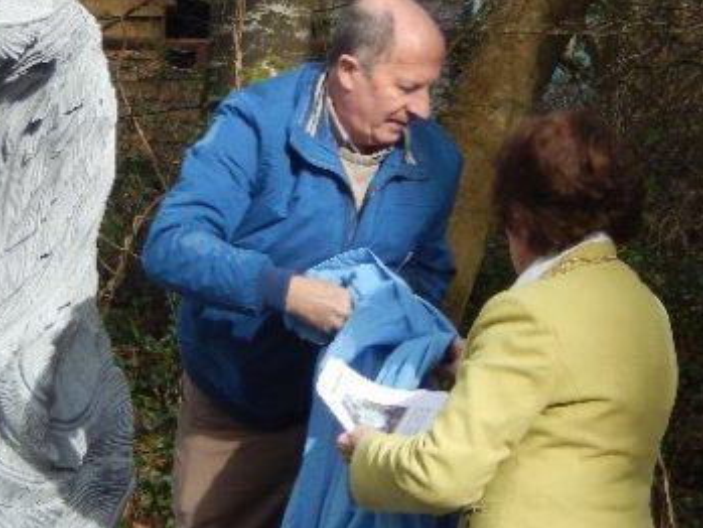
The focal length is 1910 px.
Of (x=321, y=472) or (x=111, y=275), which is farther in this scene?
(x=111, y=275)

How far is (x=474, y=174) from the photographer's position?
685cm

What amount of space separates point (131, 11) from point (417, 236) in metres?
4.06

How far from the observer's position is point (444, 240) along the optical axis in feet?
11.3

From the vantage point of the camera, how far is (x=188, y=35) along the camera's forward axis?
34.7ft

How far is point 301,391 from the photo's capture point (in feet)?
11.2

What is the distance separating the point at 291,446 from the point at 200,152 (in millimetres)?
604

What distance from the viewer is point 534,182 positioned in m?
2.70

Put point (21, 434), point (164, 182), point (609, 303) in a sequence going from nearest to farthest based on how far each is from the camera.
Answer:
point (609, 303), point (21, 434), point (164, 182)

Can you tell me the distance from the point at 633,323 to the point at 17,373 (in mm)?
1067

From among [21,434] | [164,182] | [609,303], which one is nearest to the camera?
[609,303]

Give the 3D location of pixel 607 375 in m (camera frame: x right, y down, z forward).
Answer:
(0.35, 0.15, 2.65)

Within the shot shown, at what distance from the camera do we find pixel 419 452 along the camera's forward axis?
2583mm

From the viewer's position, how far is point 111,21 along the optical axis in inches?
281

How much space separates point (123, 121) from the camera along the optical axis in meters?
6.82

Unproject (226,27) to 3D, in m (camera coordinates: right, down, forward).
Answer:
(-0.43, -0.81, 6.49)

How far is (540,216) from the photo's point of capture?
2704mm

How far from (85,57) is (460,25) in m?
4.11

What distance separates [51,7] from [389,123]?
1.96ft

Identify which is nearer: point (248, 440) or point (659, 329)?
point (659, 329)

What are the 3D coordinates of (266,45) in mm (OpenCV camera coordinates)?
(-285, -738, 6425)

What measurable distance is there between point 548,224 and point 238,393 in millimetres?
891

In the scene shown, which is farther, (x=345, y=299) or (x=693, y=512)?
(x=693, y=512)
